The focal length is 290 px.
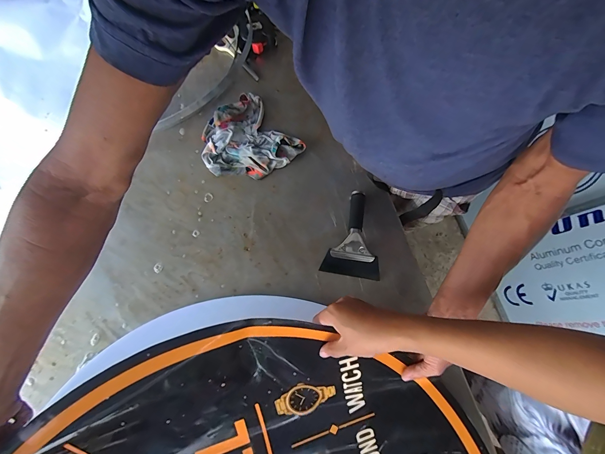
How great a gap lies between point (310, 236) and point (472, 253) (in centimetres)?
30.0

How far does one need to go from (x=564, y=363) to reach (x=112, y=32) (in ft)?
1.647

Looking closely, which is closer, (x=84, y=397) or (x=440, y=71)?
(x=440, y=71)

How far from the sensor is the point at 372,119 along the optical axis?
1.120ft

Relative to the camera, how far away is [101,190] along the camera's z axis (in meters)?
0.293

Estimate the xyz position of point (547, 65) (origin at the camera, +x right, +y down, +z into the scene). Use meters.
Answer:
(0.171, -0.113, 0.202)

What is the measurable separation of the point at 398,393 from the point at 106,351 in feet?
1.740

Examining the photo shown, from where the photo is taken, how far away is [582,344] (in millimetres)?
292

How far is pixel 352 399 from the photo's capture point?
501mm

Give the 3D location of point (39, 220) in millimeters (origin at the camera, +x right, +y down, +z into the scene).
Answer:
(-246, -6, 269)

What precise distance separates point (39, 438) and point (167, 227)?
375 mm

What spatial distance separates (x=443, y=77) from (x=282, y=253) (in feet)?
1.425

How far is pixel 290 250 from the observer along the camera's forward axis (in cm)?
60.4

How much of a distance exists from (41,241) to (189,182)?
387 millimetres

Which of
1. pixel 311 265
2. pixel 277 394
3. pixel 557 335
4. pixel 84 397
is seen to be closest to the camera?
pixel 557 335

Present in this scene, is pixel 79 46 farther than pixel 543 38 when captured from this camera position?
Yes

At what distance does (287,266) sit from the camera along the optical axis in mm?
598

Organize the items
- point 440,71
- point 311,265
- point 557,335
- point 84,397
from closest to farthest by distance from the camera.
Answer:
point 440,71, point 557,335, point 84,397, point 311,265

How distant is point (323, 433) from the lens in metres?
0.491

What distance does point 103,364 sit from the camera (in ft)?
1.682

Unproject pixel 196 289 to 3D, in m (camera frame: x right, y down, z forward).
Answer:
(-0.217, 0.126, 0.586)

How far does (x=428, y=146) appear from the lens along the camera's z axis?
370 mm

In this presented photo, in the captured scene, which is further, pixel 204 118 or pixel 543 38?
pixel 204 118
